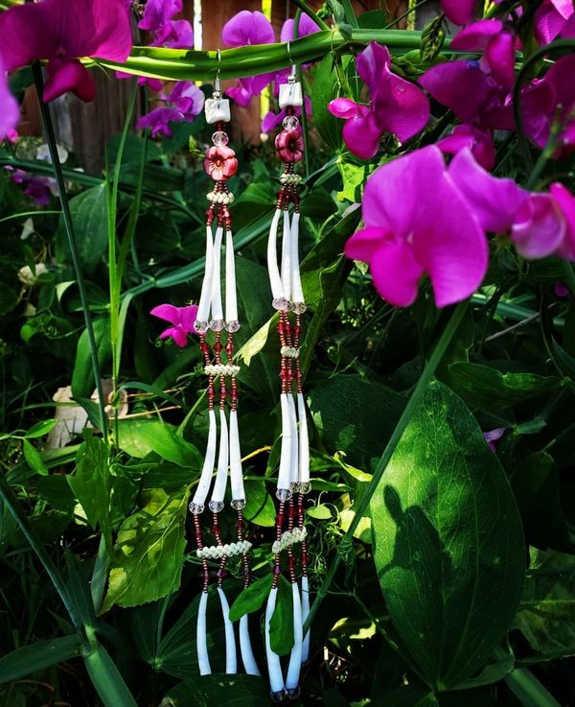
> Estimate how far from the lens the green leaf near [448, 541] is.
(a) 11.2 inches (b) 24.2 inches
a
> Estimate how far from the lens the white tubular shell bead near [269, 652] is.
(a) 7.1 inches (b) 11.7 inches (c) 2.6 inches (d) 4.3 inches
b
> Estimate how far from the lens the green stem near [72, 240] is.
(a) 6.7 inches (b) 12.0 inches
b
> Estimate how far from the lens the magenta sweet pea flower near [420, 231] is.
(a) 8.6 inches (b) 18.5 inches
a
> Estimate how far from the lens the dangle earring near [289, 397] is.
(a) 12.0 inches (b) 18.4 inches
a
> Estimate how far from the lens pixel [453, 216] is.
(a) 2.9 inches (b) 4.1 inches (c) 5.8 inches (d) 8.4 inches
d
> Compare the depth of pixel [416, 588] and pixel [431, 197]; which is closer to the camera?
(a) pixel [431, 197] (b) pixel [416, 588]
a
